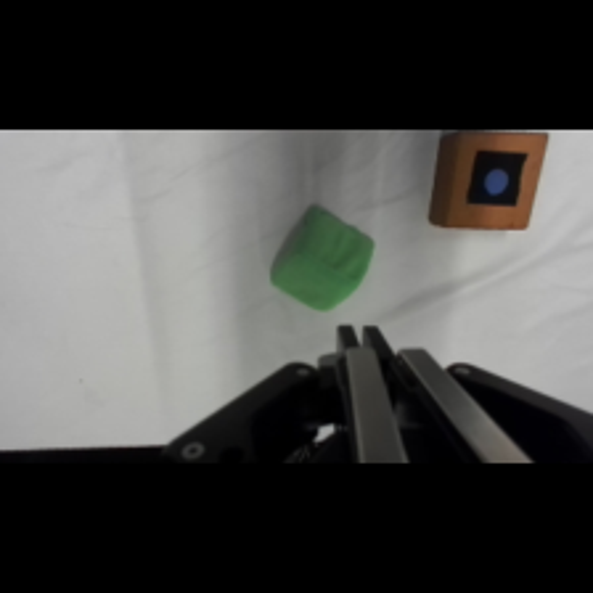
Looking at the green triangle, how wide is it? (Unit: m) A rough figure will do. 0.09 meters
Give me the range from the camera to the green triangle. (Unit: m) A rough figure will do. 0.34 meters
